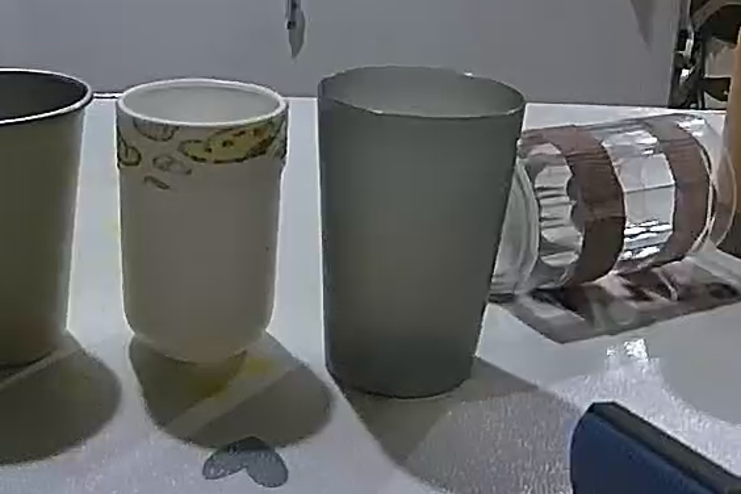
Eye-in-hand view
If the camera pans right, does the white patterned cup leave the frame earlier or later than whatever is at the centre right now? Earlier.
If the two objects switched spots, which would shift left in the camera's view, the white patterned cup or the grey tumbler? The grey tumbler.
